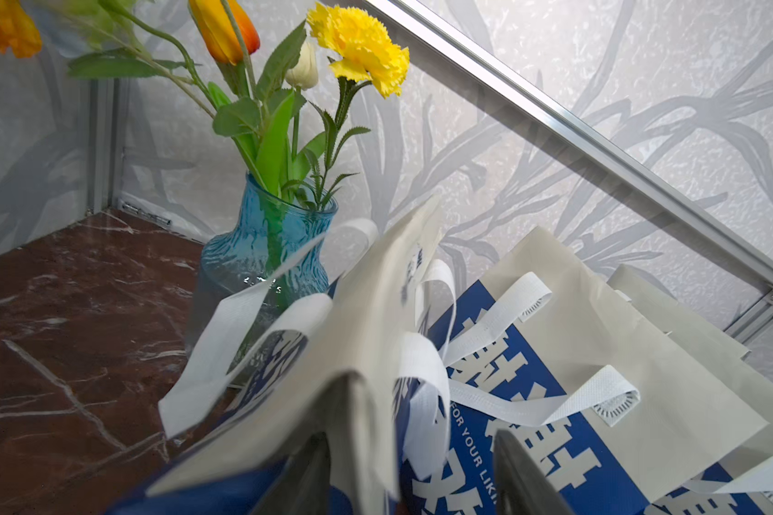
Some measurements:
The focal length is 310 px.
How far in front of the end effector tip, along its axis, is the vase?
A. 0.196 m
B. 0.114 m
-> A. 0.196 m
Please say if the vase is on the left or right of the tool.
A. left
B. right
-> A. left
